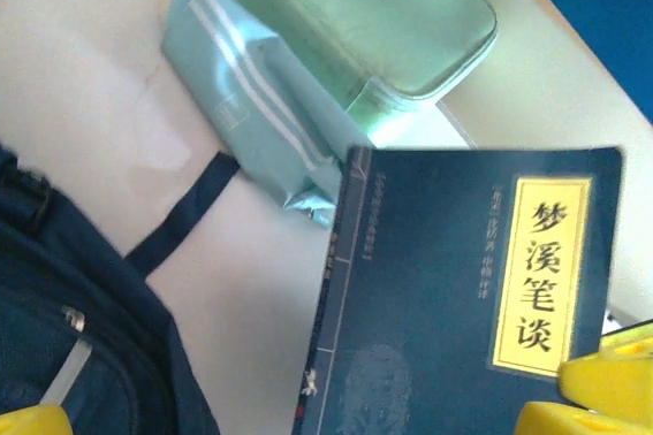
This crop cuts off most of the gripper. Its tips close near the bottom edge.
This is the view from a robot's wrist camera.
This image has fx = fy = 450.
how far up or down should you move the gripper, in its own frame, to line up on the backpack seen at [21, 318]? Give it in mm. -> 65 down
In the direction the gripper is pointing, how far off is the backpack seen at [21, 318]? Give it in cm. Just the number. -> 13.3
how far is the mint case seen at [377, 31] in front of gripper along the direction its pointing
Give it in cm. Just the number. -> 38.6
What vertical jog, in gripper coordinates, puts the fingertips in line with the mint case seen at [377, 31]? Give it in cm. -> 7.3 up
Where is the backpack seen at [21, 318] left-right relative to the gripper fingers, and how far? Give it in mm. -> 146 left
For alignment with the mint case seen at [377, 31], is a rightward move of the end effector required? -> Yep
